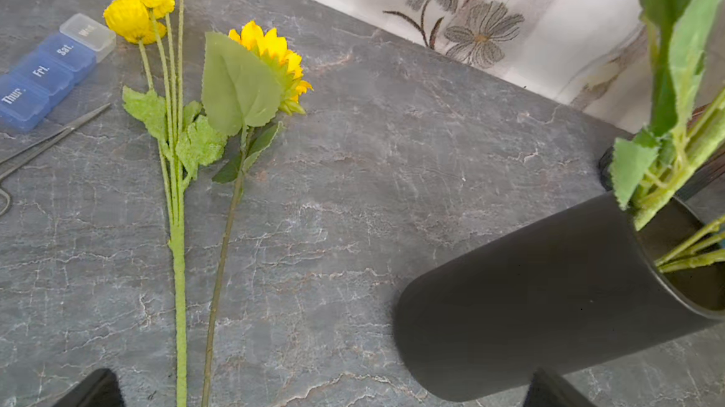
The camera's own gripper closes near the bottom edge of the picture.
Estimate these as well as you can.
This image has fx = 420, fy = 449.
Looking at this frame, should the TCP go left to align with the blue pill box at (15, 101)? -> Yes
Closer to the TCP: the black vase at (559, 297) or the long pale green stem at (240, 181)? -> The black vase
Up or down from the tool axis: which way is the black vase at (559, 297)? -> Down
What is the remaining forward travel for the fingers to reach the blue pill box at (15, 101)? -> 23.9 cm
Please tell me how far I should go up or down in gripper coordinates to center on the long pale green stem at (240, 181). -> Down: 8.7 cm
